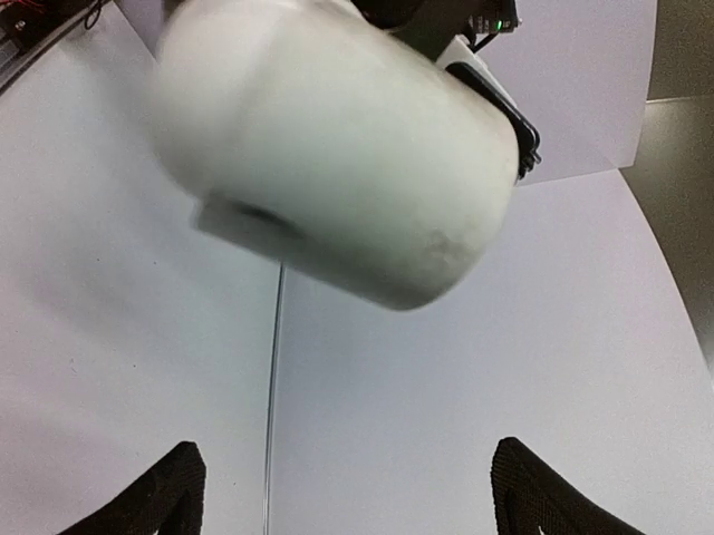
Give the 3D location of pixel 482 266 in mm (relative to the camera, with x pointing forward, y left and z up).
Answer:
(832, -300, 4)

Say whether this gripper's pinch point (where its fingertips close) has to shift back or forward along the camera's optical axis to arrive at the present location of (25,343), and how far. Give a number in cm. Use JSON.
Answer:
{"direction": "forward", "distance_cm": 20.8}

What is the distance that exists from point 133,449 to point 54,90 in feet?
1.599

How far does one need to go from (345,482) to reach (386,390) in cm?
20.5

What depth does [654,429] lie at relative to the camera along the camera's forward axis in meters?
0.514

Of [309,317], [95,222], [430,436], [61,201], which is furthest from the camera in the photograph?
[309,317]

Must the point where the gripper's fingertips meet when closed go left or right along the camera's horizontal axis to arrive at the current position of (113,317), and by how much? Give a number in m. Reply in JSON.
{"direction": "left", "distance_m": 0.310}

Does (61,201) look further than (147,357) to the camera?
No

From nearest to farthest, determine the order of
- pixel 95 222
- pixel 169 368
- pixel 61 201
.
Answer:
pixel 61 201
pixel 95 222
pixel 169 368

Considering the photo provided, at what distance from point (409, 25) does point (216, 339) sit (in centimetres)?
63.7

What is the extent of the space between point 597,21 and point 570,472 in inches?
32.89

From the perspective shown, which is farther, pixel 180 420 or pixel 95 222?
pixel 180 420

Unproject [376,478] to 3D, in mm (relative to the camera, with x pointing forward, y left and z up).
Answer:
(659, -52, -402)

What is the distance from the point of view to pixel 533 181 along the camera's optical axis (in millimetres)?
893

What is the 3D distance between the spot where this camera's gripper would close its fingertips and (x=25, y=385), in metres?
0.400

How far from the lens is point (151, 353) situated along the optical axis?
0.488 meters

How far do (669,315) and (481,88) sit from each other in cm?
79.0

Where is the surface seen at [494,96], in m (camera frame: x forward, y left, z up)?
(0.136, -0.058, 0.069)

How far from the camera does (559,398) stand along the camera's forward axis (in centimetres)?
62.4

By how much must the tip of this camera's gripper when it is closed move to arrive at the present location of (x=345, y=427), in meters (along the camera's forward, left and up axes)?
(0.641, 0.010, -0.271)

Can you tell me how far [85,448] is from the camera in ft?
1.114

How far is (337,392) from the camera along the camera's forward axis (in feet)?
2.568

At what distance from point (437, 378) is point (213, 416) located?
43.1 centimetres

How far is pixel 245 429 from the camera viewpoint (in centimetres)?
66.2

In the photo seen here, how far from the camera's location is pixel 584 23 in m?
0.529

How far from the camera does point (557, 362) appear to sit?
2.168 ft
